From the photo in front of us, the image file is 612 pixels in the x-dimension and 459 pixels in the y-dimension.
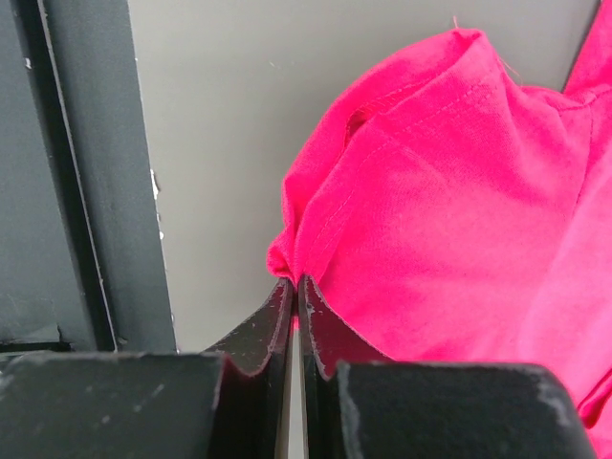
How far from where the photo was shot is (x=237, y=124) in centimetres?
16.0

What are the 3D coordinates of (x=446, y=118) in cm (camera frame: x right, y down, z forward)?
(5.9, -4.9, 15.8)

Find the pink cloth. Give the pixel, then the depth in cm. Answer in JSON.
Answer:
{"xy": [430, 192], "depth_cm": 17.1}

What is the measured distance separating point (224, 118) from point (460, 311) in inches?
5.97

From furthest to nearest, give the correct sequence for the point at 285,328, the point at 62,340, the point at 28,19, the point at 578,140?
1. the point at 62,340
2. the point at 578,140
3. the point at 28,19
4. the point at 285,328

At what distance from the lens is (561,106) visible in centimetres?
16.2

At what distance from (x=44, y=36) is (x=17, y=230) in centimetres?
8.4

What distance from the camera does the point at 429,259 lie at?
183 mm

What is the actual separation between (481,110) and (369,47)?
5.4 cm

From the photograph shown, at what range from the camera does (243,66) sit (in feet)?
0.50

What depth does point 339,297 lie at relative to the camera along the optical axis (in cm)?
18.7

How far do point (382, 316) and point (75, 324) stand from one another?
0.511 ft

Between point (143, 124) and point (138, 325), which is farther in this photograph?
point (138, 325)

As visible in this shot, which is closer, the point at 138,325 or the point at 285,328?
the point at 285,328

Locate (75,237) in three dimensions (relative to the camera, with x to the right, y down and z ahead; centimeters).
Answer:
(-10.9, 0.2, 17.5)

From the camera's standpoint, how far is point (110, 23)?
0.15 m

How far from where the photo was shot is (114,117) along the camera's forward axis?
6.34 inches

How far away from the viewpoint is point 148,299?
194 millimetres
